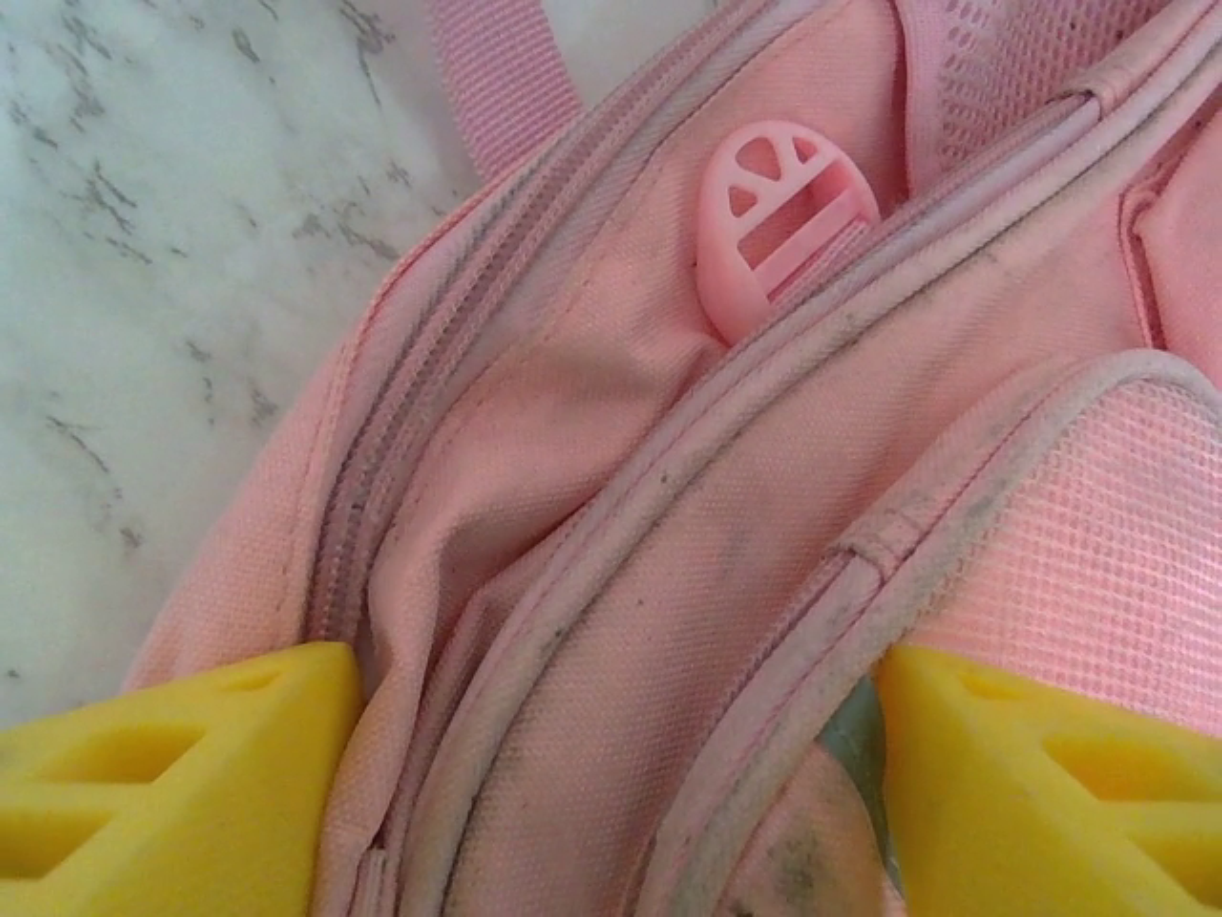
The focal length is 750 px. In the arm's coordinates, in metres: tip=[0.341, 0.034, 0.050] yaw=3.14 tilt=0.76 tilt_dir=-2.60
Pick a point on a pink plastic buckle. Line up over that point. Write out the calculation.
Pink plastic buckle: at (783, 214)
Where the gripper would land: (615, 688)
Error right in the image ≈ 0.032 m
Error up in the image ≈ 0.061 m
Image right, in the arm's axes = (cos(yaw), sin(yaw)) = (cos(3.14), sin(3.14)) = (-1.000, 0.002)
Image up, in the arm's axes = (-sin(yaw), cos(yaw)) = (-0.002, -1.000)
Move = error right * image right + error up * image up = 0.032 * (-1.000, 0.002) + 0.061 * (-0.002, -1.000) = (-0.032, -0.061) m
Goal = tip + move = (0.341, 0.034) + (-0.032, -0.061) = (0.309, -0.027) m
Length of the move = sqrt((-0.032)^2 + (-0.061)^2) = 0.069 m
Lined up to begin with (within 0.02 m)? 0.069 >= 0.02, so no
